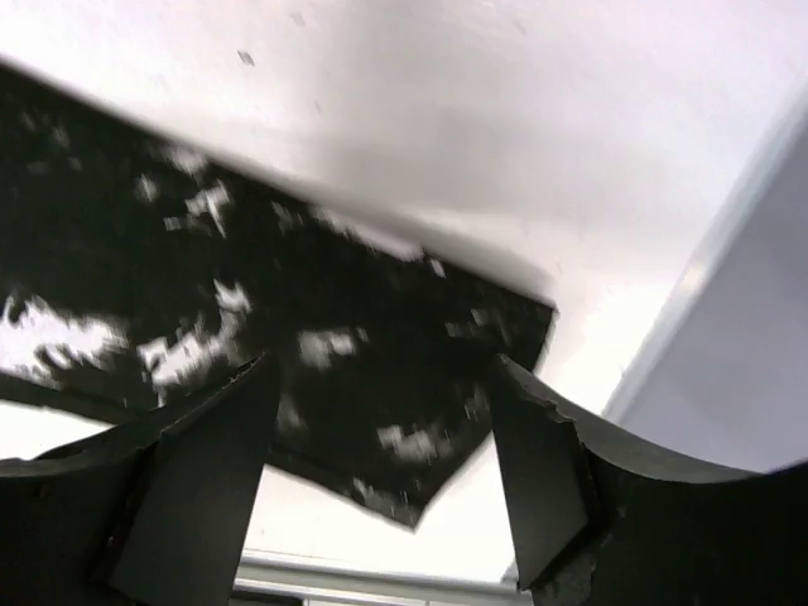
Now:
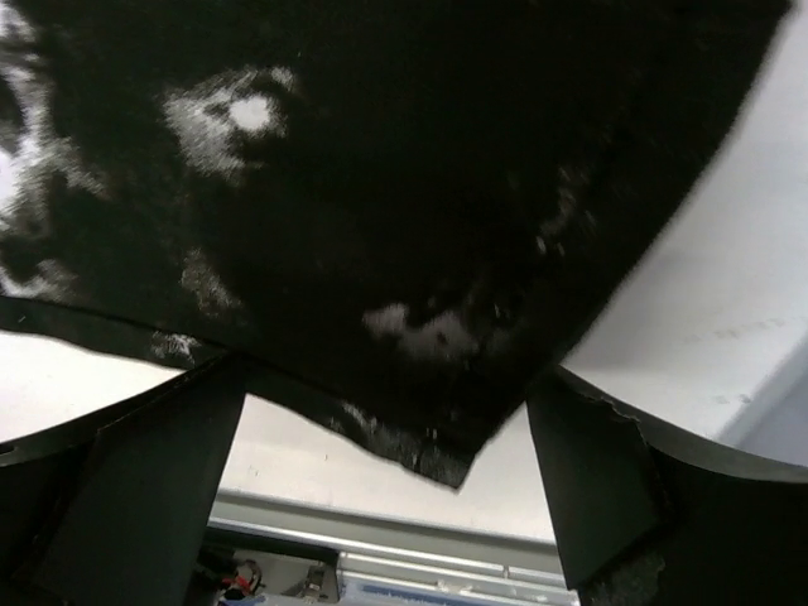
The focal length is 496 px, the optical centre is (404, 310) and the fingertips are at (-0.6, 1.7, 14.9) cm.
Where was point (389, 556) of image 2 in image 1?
[340, 600]
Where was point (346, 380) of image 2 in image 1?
[358, 466]
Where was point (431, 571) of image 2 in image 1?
out of view
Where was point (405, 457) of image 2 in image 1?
[387, 509]
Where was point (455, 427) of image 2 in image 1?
[417, 491]
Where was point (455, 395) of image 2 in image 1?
[420, 474]
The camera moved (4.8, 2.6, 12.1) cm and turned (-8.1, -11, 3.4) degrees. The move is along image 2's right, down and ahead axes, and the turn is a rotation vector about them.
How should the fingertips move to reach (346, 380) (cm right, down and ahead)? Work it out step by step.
Match in image 1: (358, 466)
Lens distortion: small
Corrected for the turn = (358, 466) rotated by (8.1, 11, -3.4) degrees = (461, 391)
Parallax in x = 461 − 346 = 115 px
Pixels from centre = 461 − 404 = 57 px
Depth = (focal length × move right − pixels from centre × move ahead) / parallax = (496 × 4.8 − 57 × 12.1) / 115 = (2380.8 − 689.7) / 115 = 1691.1 / 115 = 14.7 cm
Right of the camera = (x − centre x) × depth / focal length = (346 − 404) × 14.7 / 496 = -1.7 cm
Down from the camera = (y − centre y) × depth / focal length = (380 − 310) × 14.7 / 496 = 2.1 cm
Offset = (right, down, depth) − fingertips = (-1.7, 2.1, 14.7) − (-0.6, 1.7, 14.9) = (-1.1, 0.4, -0.2) cm
Is that point where the fingertips would close? yes
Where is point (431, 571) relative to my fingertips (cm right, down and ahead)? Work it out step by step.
Match in image 1: out of view, so can't triangulate
Depth ≈ 27.8 cm
Right of the camera ≈ 1.5 cm
Down from the camera ≈ 14.8 cm
Offset = (right, down, depth) − fingertips = (1.5, 14.8, 27.8) − (-0.6, 1.7, 14.9) = (2.1, 13.1, 12.9) cm
Is that point where the fingertips would close? no
